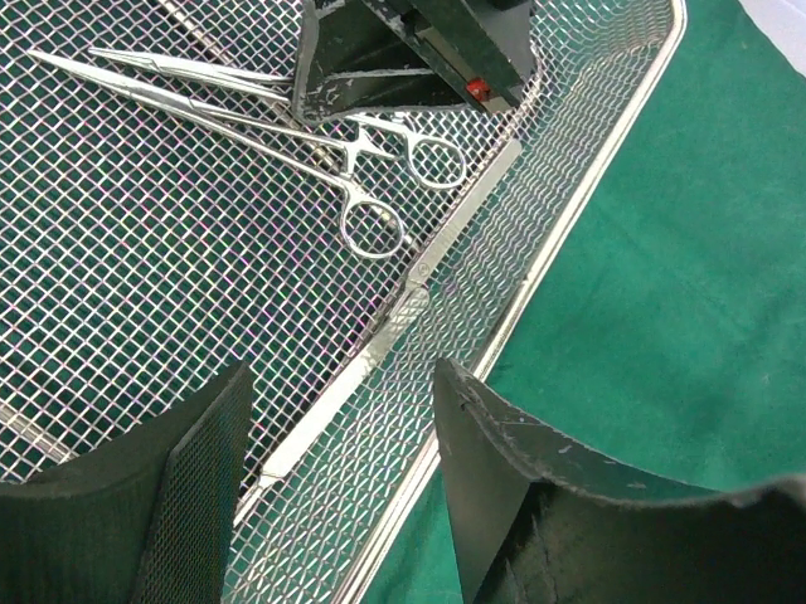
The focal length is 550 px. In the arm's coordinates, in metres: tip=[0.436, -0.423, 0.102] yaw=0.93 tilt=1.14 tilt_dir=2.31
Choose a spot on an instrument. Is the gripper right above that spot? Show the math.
Instrument: pixel (209, 116)
Spot straight below the gripper: (272, 390)
Error right in the picture ~ -0.032 m
Error up in the picture ~ 0.110 m
Picture right, in the arm's axes = (cos(yaw), sin(yaw)) = (cos(0.93), sin(0.93)) = (0.598, 0.802)
Picture up, in the arm's axes = (-sin(yaw), cos(yaw)) = (-0.802, 0.598)
Move = error right * picture right + error up * picture up = -0.032 * (0.598, 0.802) + 0.110 * (-0.802, 0.598) = (-0.107, 0.040) m
Target = tip + move = (0.436, -0.423) + (-0.107, 0.040) = (0.329, -0.383) m
Length of the move = sqrt((-0.107)**2 + 0.040**2) = 0.114 m
Lined up (within 0.02 m)? 0.114 >= 0.02, so no
